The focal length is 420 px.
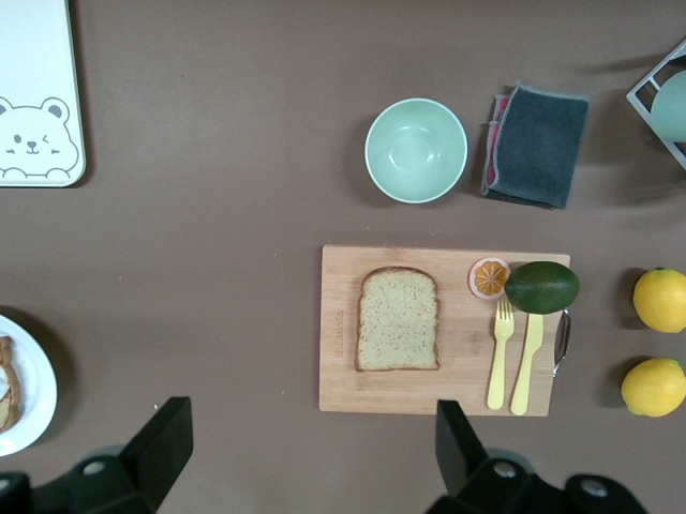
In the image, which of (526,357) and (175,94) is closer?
(175,94)

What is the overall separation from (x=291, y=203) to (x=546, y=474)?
0.55m

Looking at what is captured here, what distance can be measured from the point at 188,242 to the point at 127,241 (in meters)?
0.08

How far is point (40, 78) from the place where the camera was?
521 mm

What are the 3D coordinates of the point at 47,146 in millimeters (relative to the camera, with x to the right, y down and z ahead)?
(-388, -147, 535)

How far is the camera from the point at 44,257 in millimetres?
567

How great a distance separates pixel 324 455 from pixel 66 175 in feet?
1.74

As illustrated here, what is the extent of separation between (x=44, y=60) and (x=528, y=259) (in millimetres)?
673

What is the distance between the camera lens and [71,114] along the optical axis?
1.732 feet

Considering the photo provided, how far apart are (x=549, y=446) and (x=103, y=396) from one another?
66.4 centimetres

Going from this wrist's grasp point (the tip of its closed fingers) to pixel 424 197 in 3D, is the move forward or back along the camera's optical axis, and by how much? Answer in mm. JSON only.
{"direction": "forward", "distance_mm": 339}

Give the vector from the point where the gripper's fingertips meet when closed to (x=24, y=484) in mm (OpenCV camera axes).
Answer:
(-79, 3, -49)

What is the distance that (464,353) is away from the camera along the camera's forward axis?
1.888 feet

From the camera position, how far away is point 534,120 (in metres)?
0.51

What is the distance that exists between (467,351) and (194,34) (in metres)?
0.55

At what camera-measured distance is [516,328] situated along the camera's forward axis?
1.853 ft

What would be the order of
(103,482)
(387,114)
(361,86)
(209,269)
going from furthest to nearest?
(209,269)
(361,86)
(387,114)
(103,482)

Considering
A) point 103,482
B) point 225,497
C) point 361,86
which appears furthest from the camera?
point 225,497

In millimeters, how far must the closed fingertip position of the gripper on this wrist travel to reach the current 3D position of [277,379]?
456

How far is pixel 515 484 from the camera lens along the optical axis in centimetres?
9.9

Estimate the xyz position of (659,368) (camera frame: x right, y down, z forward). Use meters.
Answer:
(0.420, 0.147, 0.549)

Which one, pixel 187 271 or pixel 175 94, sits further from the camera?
pixel 187 271

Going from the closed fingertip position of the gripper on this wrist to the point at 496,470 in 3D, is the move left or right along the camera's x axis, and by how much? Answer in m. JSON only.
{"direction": "right", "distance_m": 0.049}

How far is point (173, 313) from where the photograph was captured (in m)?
0.58

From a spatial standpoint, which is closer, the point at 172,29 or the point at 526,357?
the point at 172,29

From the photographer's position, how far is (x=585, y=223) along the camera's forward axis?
21.81 inches

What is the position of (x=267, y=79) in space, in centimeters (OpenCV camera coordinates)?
(-9.9, -22.7, 52.4)
